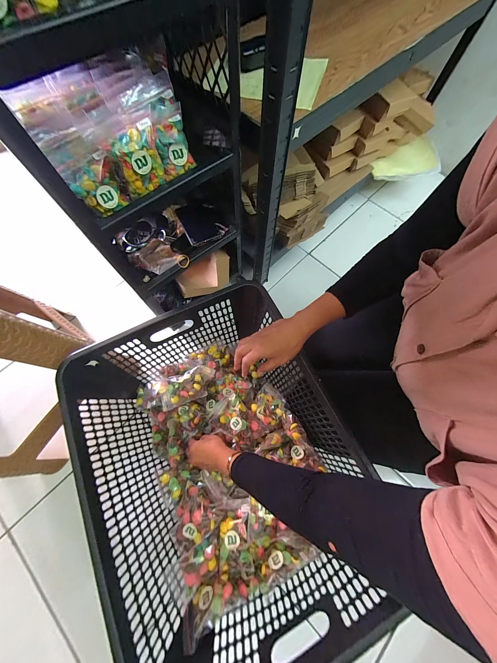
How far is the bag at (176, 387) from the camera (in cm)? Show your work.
Endpoints: (138, 399), (213, 377)
Physical size ≈ 19.8 cm
Size in the image = √((213 − 138)² + (399 − 377)²) = 78 px
Focal length ≈ 230 px
Depth = focal length × physical size ÷ size in the image = 230 × 19.8 ÷ 78 = 58.4 cm
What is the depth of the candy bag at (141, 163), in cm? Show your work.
Endpoints: (127, 127), (153, 191)
Physical size ≈ 10.3 cm
Size in the image = √((153 − 127)² + (191 − 127)²) = 69 px
Depth = focal length × physical size ÷ size in the image = 230 × 10.3 ÷ 69 = 34.3 cm
